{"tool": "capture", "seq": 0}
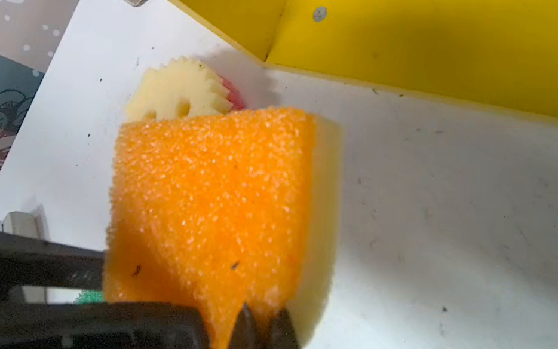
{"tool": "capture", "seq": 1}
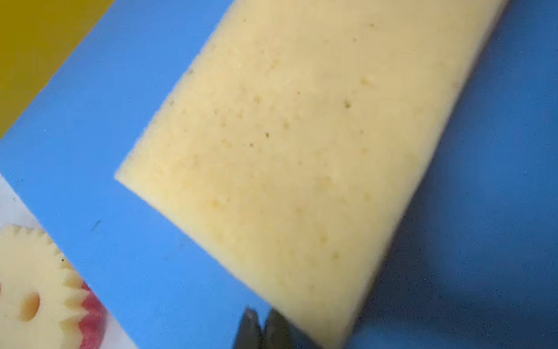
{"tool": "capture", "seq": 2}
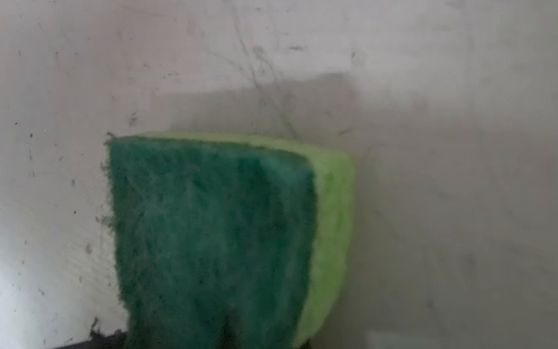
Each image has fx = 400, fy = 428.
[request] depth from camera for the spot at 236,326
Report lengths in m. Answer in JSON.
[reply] {"answer_m": 0.089}
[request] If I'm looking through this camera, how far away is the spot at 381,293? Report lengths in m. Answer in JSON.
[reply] {"answer_m": 0.093}
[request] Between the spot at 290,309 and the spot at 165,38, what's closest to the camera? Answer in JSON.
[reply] {"answer": "spot at 290,309"}
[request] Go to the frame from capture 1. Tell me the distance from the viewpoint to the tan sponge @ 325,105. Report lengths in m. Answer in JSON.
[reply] {"answer_m": 0.101}
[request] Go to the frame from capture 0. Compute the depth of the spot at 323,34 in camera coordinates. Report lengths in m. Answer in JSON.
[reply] {"answer_m": 0.245}
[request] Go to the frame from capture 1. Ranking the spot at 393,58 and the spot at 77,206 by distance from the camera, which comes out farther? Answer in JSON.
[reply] {"answer": "spot at 77,206"}
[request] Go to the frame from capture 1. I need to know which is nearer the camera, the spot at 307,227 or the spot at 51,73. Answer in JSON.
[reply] {"answer": "spot at 307,227"}
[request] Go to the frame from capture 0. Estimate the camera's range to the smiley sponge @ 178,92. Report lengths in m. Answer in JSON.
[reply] {"answer_m": 0.273}
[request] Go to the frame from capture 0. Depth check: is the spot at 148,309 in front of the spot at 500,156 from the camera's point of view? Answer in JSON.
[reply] {"answer": true}
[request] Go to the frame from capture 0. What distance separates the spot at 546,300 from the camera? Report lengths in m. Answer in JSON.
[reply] {"answer_m": 0.176}
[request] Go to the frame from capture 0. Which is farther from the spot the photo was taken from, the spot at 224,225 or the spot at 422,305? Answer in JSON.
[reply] {"answer": "spot at 422,305"}
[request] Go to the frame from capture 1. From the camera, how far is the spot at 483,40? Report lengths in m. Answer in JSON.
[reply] {"answer_m": 0.098}
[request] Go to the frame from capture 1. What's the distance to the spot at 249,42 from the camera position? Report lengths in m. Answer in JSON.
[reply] {"answer_m": 0.112}
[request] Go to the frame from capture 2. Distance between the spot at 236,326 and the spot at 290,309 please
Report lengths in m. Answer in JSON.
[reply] {"answer_m": 0.014}
